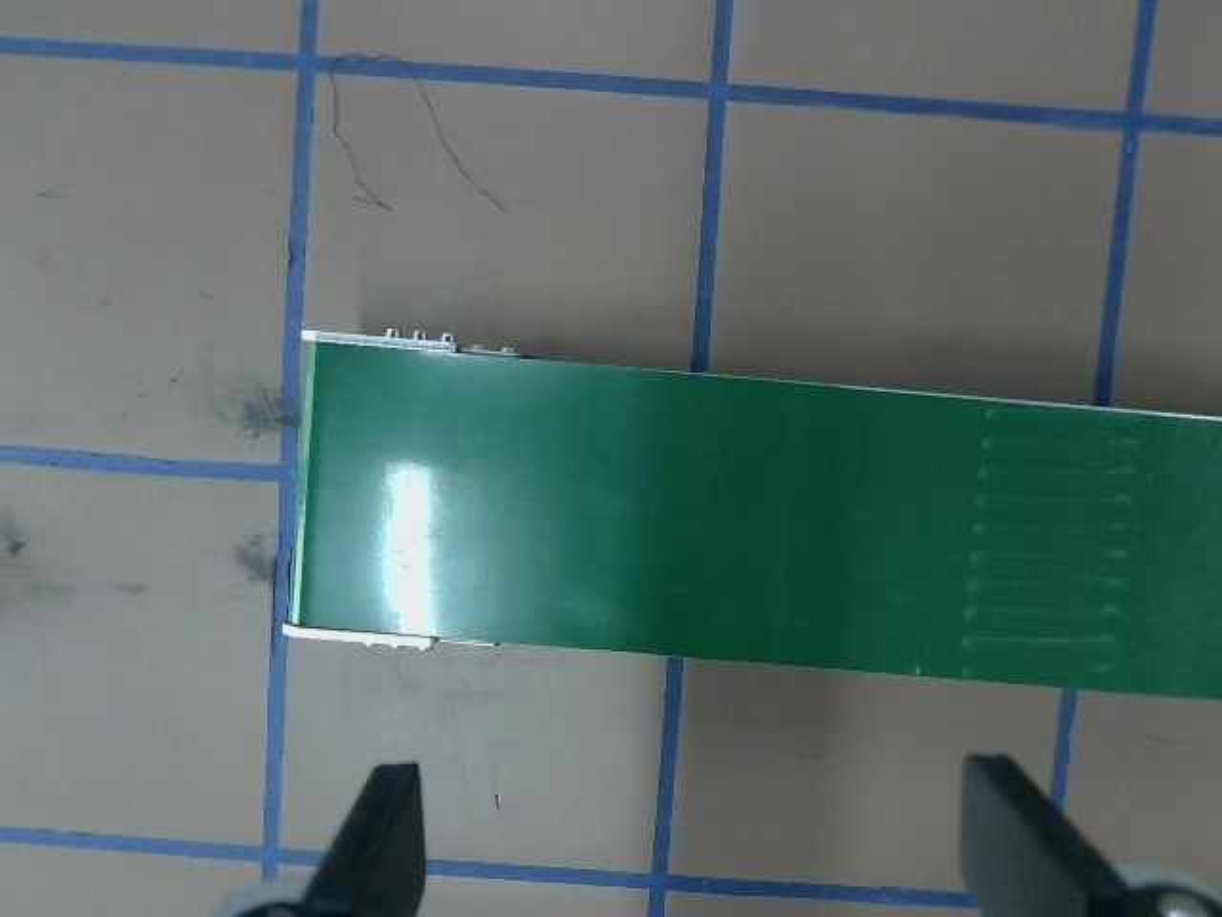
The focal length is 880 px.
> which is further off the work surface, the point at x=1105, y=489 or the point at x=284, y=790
point at x=1105, y=489
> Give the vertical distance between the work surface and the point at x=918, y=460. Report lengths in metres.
0.067
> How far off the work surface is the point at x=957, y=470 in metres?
0.067
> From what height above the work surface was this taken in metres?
0.529
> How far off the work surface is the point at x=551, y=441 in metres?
0.068
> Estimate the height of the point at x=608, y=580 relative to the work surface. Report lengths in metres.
0.069
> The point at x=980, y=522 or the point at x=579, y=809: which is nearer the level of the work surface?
point at x=579, y=809
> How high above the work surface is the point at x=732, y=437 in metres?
0.068
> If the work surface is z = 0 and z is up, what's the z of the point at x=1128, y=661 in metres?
0.068
